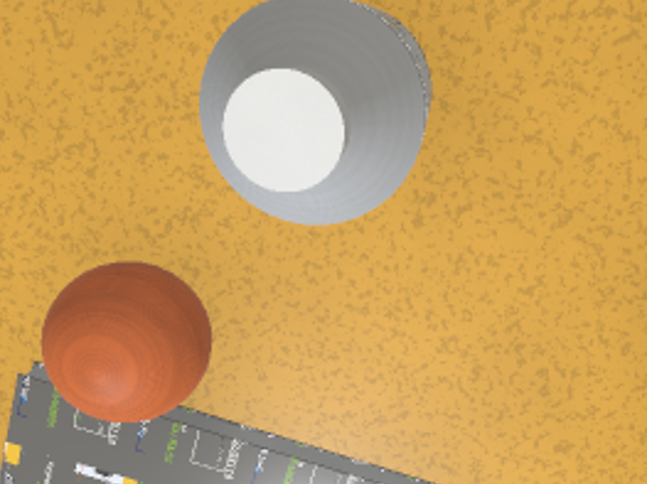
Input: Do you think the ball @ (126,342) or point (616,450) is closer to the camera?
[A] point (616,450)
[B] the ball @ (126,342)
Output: [B] the ball @ (126,342)
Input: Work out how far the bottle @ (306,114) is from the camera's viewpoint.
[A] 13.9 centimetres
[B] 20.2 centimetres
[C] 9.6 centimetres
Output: [B] 20.2 centimetres
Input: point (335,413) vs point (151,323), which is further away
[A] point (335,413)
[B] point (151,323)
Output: [A] point (335,413)
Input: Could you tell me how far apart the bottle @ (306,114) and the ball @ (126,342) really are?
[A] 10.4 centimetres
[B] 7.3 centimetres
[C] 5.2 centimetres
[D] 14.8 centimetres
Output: [D] 14.8 centimetres
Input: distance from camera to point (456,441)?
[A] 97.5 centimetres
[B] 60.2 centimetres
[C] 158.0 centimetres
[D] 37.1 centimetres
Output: [D] 37.1 centimetres
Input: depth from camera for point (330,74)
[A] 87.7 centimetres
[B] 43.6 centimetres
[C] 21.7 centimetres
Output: [C] 21.7 centimetres
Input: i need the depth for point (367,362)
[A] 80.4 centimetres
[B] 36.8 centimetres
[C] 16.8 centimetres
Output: [B] 36.8 centimetres
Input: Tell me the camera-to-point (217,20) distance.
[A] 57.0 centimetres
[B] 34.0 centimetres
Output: [B] 34.0 centimetres
